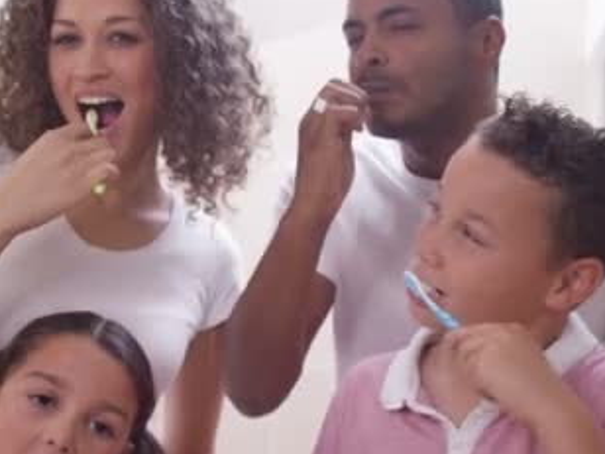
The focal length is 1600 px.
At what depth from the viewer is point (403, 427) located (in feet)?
3.91

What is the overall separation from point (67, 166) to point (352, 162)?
0.22m

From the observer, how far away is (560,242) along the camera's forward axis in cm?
119

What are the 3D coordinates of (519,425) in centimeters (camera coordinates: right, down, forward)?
(16, 14, 117)

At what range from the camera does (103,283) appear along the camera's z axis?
1238 mm

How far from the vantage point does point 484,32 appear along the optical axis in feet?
4.22

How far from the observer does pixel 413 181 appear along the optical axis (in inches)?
49.6

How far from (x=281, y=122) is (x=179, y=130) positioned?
8cm

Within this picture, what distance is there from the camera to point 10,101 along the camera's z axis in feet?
4.14

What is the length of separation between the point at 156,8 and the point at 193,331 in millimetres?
255

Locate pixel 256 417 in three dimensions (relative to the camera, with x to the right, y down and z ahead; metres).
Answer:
(-0.04, 0.15, 1.27)

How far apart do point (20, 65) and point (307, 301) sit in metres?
0.29

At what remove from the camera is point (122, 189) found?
1251 mm

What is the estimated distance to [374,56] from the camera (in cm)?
127

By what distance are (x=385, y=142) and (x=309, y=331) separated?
0.52ft

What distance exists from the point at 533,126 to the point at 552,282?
0.12 metres

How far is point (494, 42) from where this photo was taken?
128 cm

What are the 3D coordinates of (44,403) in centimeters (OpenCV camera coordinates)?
(-20, 14, 122)
